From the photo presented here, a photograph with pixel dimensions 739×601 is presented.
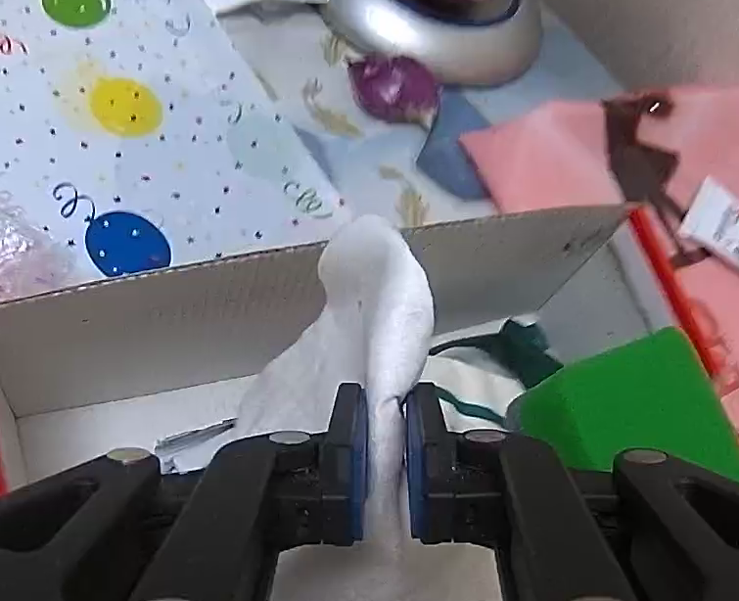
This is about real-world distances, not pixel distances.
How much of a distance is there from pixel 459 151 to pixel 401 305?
31.1 centimetres

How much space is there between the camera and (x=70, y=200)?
0.340 m

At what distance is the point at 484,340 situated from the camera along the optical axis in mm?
350

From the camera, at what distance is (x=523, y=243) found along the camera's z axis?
30.3cm

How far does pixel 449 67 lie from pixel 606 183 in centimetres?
12.3

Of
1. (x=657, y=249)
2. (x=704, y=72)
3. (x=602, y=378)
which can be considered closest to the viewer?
(x=602, y=378)

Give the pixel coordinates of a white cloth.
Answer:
(376, 309)

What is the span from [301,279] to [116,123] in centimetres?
17.6

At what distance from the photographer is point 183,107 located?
38.4 centimetres

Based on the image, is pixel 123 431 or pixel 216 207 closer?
pixel 123 431

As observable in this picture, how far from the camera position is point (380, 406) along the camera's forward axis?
0.130 meters

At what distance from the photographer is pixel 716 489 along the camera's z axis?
0.082m

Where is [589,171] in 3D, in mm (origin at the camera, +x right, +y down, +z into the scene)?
(135, -78, 432)

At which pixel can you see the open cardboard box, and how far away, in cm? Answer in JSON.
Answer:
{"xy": [156, 334], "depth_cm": 25.7}

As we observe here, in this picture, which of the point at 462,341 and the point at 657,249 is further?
the point at 462,341

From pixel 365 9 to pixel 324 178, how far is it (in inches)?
4.99

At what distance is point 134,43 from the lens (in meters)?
0.395

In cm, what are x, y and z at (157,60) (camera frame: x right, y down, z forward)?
(-12.3, -13.6, 39.4)

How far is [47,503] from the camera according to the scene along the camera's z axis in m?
0.079
